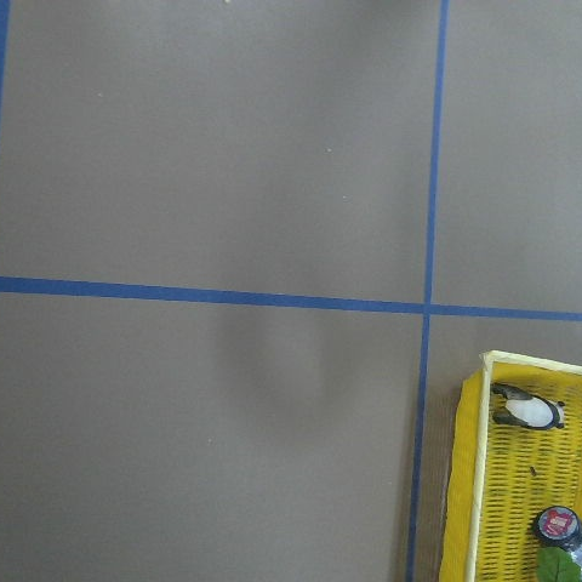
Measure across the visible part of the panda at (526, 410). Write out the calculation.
Actual span ≈ 3.4 cm
Endpoints: (524, 426), (530, 394)
Span in the image = √((530 − 524)² + (426 − 394)²) = 33 px
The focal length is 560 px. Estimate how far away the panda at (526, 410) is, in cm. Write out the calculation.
Depth = focal length × actual span ÷ span in the image = 560 × 3.4 ÷ 33 = 57.7 cm
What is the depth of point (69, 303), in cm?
38.8
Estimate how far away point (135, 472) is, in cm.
41.3
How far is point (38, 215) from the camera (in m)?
0.377
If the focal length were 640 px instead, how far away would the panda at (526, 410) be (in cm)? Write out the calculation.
Depth = focal length × actual span ÷ span in the image = 640 × 3.4 ÷ 33 = 65.9 cm
